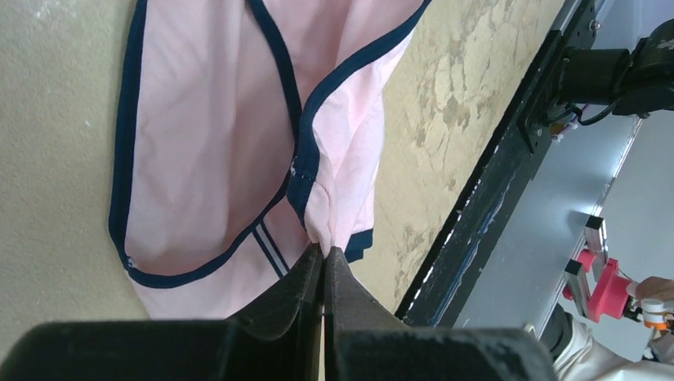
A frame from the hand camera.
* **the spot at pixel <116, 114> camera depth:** 15.2 centimeters
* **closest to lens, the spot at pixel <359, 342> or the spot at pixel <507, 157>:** the spot at pixel <359, 342>
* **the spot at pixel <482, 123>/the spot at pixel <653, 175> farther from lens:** the spot at pixel <653, 175>
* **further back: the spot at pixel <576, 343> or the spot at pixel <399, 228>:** the spot at pixel <576, 343>
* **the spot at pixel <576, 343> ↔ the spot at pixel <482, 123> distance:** 92.4 centimeters
